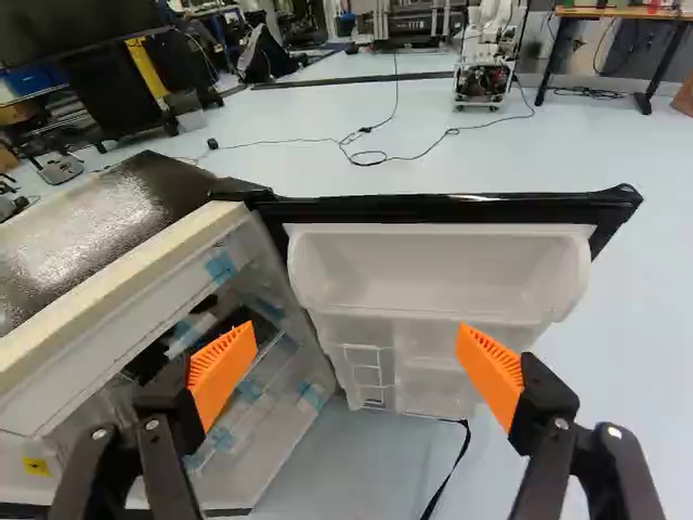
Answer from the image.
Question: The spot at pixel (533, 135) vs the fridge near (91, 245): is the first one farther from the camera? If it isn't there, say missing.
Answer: Yes

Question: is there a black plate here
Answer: No

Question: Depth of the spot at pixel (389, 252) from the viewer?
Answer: 0.39 meters

